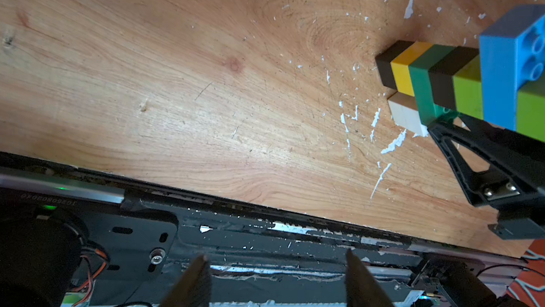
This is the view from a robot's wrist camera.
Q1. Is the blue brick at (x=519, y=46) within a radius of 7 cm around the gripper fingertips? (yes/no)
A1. No.

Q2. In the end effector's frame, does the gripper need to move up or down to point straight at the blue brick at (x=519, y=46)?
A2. Up.

